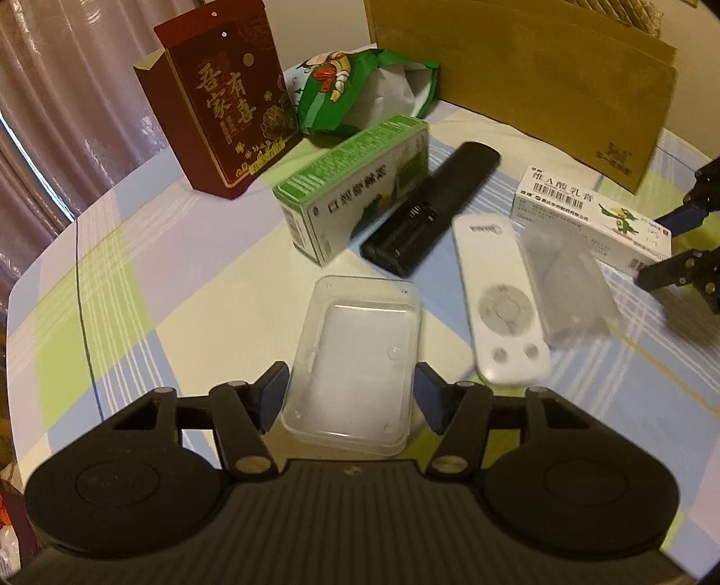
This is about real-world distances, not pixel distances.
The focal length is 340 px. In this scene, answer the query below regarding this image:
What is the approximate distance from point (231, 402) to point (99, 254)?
11.42 inches

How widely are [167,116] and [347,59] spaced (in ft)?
0.526

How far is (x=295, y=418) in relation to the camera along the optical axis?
0.513ft

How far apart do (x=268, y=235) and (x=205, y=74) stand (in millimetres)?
131

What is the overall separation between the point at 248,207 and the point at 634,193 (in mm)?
333

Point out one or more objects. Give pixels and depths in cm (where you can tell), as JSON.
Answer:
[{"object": "clear plastic case", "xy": [356, 360]}, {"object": "black remote", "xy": [432, 212], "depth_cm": 20.7}, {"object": "green snack bag", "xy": [360, 86], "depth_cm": 23.8}, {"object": "dark red gift box", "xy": [225, 104], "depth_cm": 21.5}, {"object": "white remote", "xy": [500, 306], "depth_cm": 16.1}, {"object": "blurred clear lid", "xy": [567, 288]}]

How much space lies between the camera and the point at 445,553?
0.036 m

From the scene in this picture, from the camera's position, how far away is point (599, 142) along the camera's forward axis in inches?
8.10

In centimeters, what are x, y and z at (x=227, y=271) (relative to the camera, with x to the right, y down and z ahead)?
(-8.7, -1.1, 22.2)

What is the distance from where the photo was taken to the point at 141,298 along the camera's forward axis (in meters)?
0.222

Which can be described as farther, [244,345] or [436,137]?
[436,137]

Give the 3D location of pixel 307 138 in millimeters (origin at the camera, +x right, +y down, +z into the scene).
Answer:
(-44, -147, 307)

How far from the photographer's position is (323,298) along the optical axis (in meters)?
0.196

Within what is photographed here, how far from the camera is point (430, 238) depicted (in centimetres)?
20.1

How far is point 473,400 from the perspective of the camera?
89mm

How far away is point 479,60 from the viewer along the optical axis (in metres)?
0.244

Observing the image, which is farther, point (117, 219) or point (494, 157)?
point (117, 219)

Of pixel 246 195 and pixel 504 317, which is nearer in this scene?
pixel 504 317
